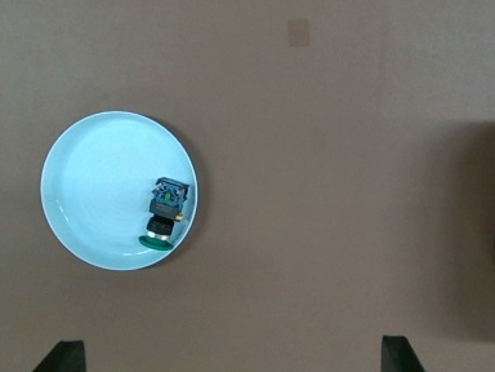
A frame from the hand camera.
Tell me the width of the blue plate at <85, 193> in the real world.
(a) 33 centimeters
(b) 18 centimeters
Answer: (b)
Let me know the depth of the blue plate at <85, 193>.
(a) 59 centimeters
(b) 130 centimeters
(c) 284 centimeters
(d) 622 centimeters
Answer: (a)
